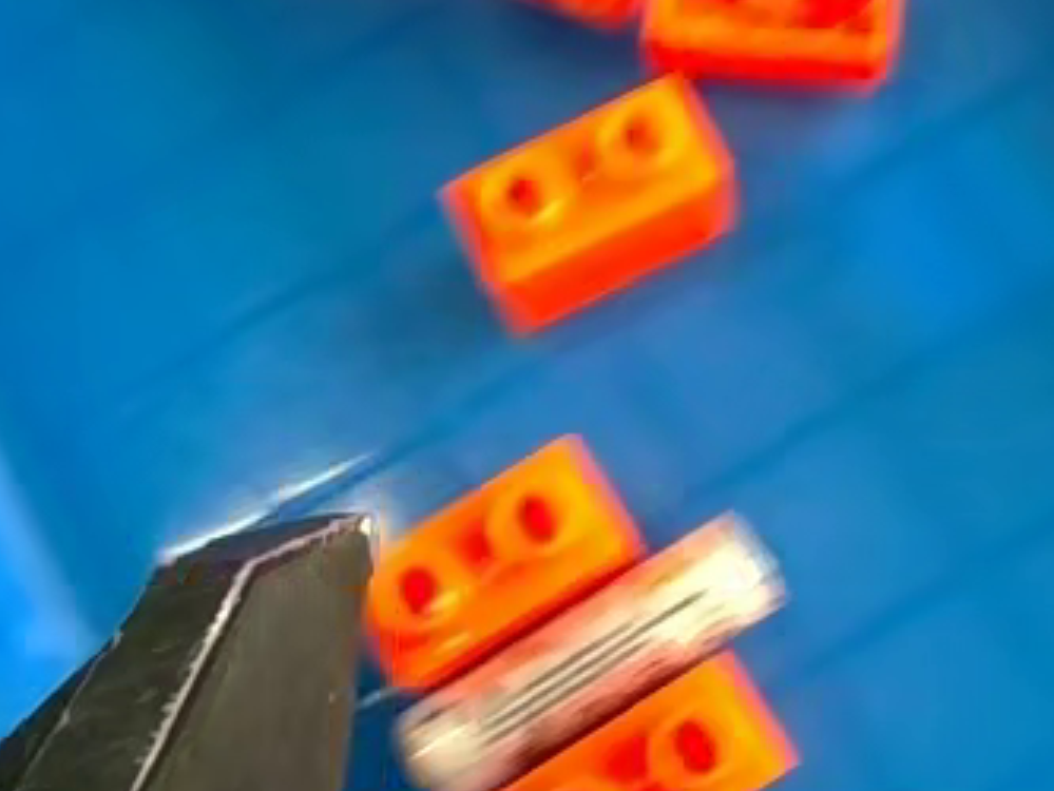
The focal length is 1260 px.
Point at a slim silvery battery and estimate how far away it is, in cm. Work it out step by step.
Position in the image: (593, 666)
Edge pixels: (558, 613), (618, 710)
Size in pixels = √((618 − 558)² + (710 − 613)²) = 114 px
Physical size ≈ 1.3 cm
Distance from the camera = focal length × physical size / size in pixels = 1260 × 1.3 / 114 = 14.4 cm
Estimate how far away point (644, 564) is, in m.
0.146
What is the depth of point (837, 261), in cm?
16.5
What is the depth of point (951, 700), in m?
0.153
